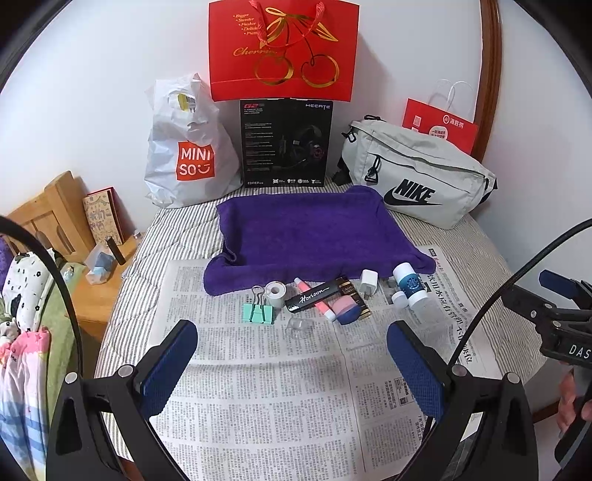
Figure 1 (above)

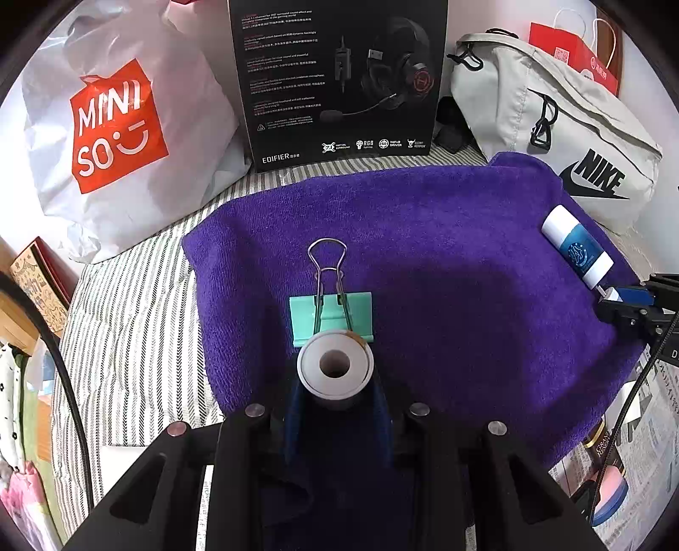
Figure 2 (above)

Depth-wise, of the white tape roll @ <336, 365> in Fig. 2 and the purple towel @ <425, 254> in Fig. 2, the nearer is the white tape roll.
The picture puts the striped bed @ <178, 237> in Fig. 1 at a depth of 43.5cm.
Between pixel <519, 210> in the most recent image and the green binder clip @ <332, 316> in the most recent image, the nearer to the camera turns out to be the green binder clip @ <332, 316> in the most recent image.
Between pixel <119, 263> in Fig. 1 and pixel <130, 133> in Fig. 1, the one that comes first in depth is pixel <130, 133> in Fig. 1.
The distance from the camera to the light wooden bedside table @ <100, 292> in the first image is 51.0cm.
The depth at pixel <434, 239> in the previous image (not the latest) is 45.3cm.
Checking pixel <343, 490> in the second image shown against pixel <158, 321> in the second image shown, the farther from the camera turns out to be pixel <158, 321> in the second image shown.
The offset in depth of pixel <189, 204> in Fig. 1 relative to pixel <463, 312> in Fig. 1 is 19.5cm.
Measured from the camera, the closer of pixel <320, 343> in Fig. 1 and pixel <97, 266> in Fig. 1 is pixel <320, 343> in Fig. 1.
